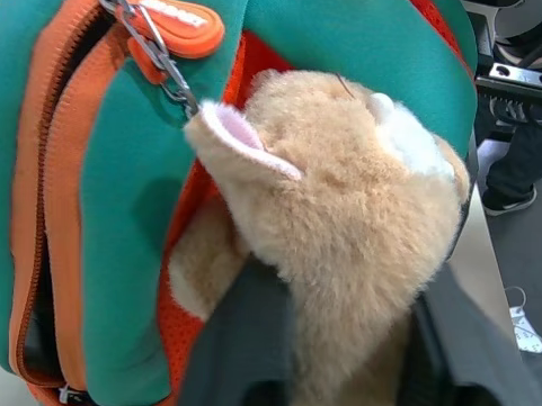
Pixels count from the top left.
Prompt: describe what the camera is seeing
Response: A tan plush animal with a pink-lined ear is between dark gripper fingers, attached by a metal clip and chain next to a green and orange bag with zippers.

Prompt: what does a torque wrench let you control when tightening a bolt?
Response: the tightening torque applied

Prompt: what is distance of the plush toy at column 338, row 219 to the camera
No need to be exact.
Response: approximately 70 mm

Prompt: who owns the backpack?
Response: Can't tell who owns it from a photo.

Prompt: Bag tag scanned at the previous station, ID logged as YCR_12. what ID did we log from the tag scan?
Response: The logged tag ID was YCR_12.

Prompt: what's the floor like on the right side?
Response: plain grey floor

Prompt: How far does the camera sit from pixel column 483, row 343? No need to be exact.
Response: approximately 61 mm

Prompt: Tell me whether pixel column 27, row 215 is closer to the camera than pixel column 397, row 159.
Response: no

